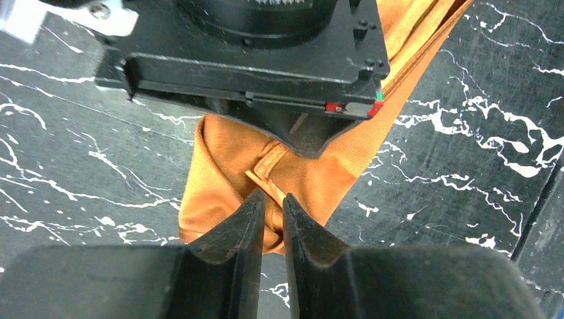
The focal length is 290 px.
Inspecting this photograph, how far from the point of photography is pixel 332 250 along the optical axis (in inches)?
2.94

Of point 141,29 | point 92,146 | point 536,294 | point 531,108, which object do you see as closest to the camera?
point 141,29

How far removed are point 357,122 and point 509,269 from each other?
9.6 centimetres

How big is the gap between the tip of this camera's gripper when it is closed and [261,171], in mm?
39

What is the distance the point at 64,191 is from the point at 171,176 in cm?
7.1

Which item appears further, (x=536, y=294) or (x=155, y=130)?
(x=536, y=294)

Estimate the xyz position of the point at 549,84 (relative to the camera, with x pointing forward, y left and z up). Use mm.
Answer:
(212, -203, 58)

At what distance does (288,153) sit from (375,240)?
0.097 meters

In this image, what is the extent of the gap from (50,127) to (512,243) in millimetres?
352

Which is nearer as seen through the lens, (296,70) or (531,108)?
(296,70)

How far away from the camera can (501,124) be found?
0.700 ft

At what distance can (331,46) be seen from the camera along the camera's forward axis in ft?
0.308

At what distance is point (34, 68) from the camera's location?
0.176 meters

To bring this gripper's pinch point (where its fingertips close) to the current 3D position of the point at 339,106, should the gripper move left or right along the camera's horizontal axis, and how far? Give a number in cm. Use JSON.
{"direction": "right", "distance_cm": 2.5}

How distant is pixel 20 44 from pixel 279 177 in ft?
0.587

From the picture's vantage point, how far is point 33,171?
0.186m

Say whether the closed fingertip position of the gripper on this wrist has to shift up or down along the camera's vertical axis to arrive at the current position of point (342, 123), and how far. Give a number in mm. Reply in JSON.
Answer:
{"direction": "up", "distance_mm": 36}

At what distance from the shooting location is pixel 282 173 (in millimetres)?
192

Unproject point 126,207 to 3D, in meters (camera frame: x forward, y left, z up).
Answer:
(0.195, 0.103, -0.031)

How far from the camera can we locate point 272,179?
190 mm

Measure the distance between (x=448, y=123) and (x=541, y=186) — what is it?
0.322 feet

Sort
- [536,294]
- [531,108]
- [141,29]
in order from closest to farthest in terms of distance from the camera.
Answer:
1. [141,29]
2. [531,108]
3. [536,294]

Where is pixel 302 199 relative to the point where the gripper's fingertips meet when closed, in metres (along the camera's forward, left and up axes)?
(0.046, -0.020, -0.007)

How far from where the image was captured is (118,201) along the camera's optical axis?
194 mm

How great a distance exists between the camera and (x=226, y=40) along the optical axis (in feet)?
0.284

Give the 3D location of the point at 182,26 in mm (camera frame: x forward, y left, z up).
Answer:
(87, 29, 42)

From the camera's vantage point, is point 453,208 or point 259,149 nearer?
point 259,149
